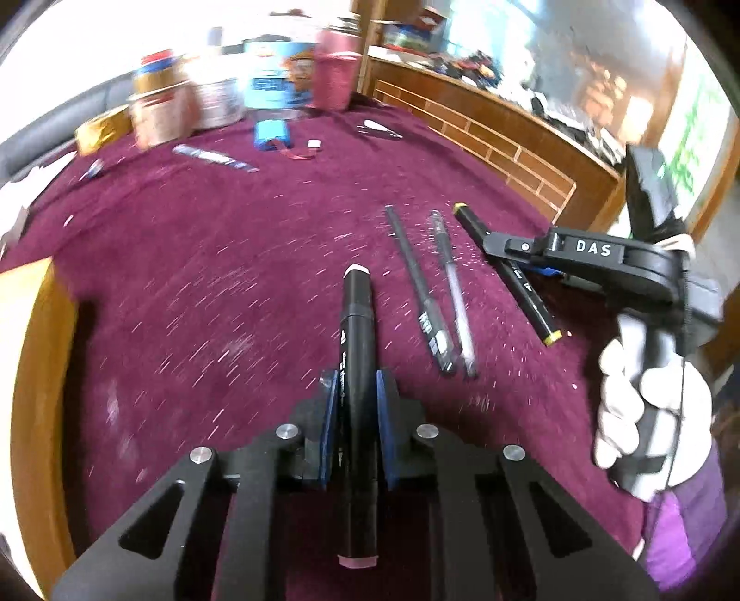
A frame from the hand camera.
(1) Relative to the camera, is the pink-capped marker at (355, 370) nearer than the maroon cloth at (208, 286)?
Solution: yep
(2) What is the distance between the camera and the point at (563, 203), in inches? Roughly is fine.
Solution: Around 25in.
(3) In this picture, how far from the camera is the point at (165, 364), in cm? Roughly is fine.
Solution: Roughly 12cm from the viewpoint.
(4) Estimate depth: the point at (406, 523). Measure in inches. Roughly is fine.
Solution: Depth: 4in.
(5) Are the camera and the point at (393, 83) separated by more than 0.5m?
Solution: yep
